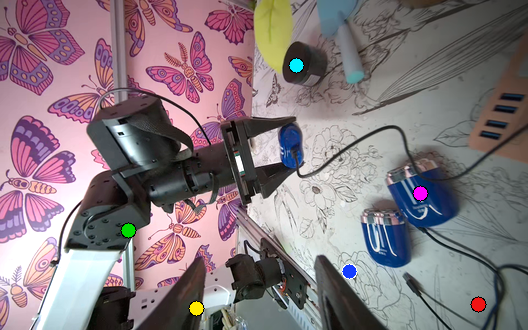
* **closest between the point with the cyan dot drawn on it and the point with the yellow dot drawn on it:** The point with the yellow dot drawn on it
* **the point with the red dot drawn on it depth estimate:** 198 mm
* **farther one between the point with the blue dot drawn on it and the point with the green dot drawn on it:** The point with the blue dot drawn on it
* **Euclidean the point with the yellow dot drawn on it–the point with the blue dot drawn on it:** 336 mm
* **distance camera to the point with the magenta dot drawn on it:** 212 mm
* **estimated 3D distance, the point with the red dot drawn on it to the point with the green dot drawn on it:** 386 mm
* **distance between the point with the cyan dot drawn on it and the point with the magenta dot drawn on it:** 272 mm
